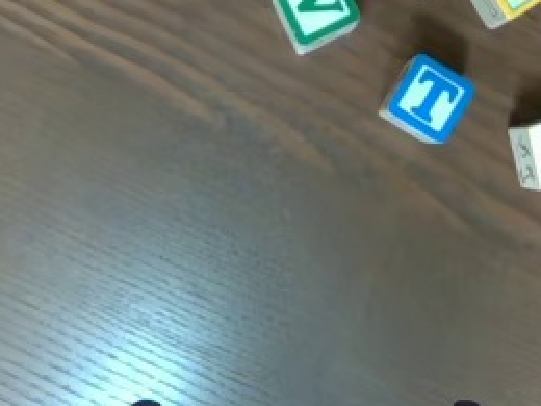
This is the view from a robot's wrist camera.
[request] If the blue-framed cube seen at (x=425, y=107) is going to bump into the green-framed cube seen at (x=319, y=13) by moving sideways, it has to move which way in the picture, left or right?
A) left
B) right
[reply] A)
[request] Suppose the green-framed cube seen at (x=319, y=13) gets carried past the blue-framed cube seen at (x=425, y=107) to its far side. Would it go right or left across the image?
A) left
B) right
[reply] B)
